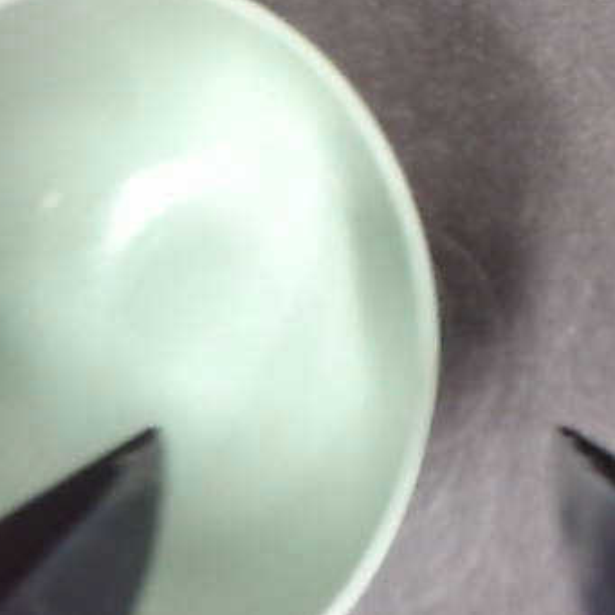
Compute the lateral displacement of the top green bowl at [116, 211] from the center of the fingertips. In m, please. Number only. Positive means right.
-0.058
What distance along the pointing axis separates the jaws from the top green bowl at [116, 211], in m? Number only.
0.071
